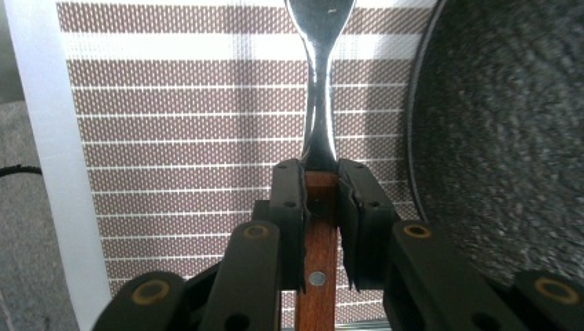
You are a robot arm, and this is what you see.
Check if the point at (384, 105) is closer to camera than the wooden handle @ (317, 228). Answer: no
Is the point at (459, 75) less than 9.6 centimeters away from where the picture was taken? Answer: no
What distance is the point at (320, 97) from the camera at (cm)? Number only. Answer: 10.7
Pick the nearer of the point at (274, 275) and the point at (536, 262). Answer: point at (274, 275)
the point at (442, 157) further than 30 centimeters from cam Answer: no
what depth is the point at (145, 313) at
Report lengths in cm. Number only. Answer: 5.1
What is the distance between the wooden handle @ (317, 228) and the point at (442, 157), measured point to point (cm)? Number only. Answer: 8.6
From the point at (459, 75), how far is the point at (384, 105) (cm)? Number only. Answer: 3.5
